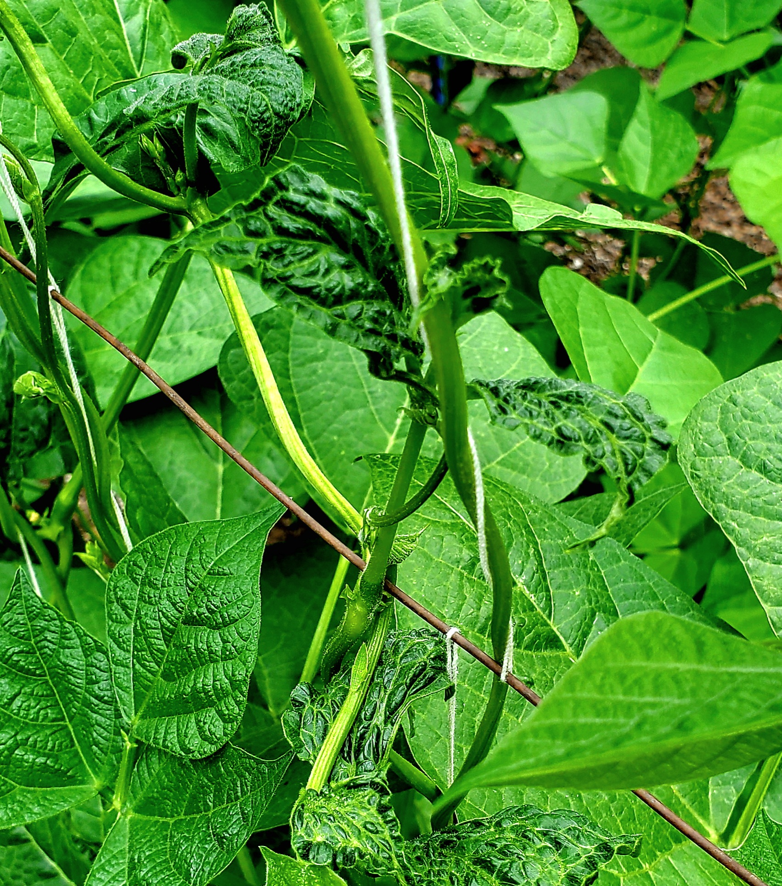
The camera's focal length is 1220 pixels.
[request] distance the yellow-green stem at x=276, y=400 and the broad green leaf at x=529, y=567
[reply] approx. 11.7 cm
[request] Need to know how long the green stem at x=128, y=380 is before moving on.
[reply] approx. 11.7 cm
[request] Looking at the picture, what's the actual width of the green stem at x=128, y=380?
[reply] approx. 0.6 cm
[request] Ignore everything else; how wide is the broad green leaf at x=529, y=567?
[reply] approx. 8.5 cm
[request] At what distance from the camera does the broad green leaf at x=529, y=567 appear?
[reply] approx. 43.3 cm
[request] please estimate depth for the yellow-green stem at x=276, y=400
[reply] approx. 37.5 cm
